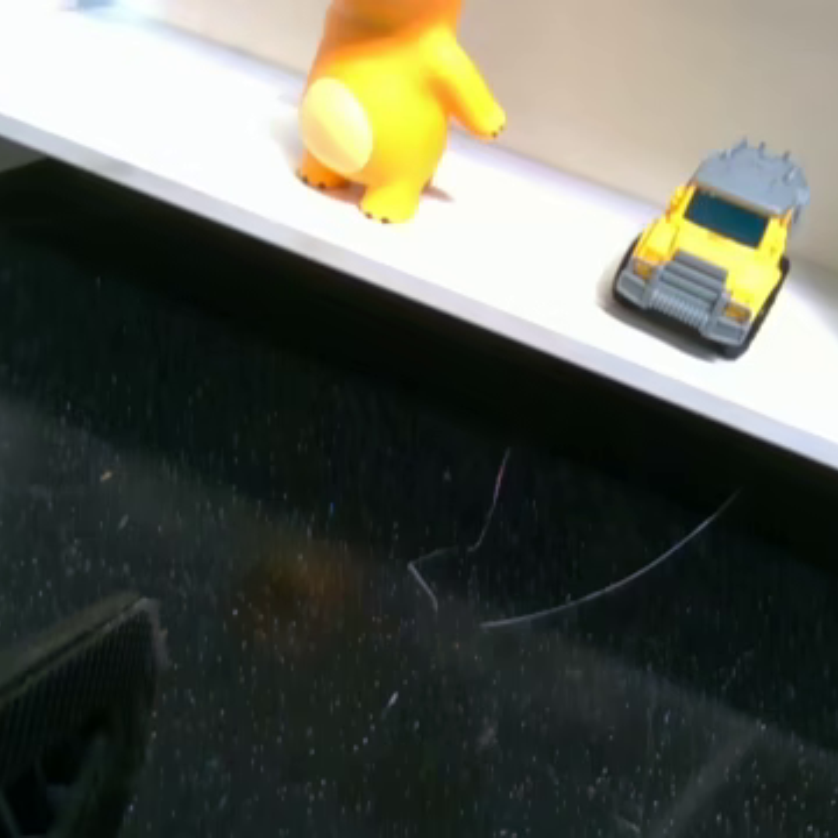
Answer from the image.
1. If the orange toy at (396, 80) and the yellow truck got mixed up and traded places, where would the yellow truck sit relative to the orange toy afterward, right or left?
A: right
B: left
B
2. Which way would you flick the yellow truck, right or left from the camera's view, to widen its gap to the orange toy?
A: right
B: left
A
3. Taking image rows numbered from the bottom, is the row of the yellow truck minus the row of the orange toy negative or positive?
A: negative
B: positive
A
